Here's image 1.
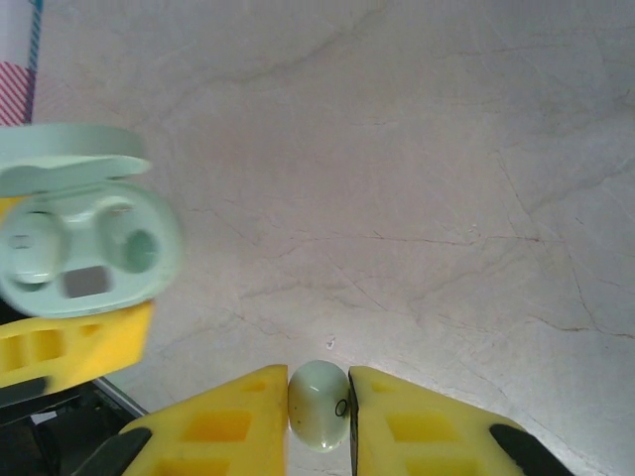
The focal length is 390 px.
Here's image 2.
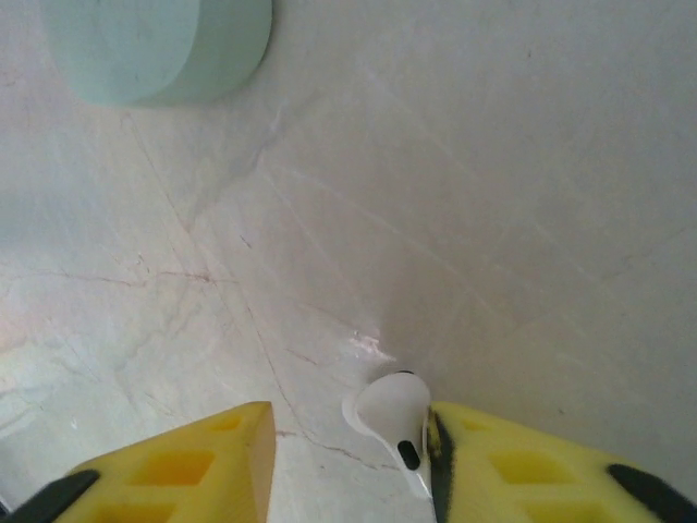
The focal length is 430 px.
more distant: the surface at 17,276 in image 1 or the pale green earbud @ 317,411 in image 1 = the surface at 17,276 in image 1
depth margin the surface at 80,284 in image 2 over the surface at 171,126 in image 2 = 58mm
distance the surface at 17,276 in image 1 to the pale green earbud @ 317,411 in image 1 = 98mm
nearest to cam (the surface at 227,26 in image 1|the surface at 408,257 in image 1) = the surface at 408,257 in image 1
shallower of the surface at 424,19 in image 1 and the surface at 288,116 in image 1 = the surface at 424,19 in image 1
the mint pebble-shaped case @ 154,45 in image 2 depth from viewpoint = 84mm
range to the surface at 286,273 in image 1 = 319mm
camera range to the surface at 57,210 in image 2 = 178mm
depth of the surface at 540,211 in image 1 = 225mm
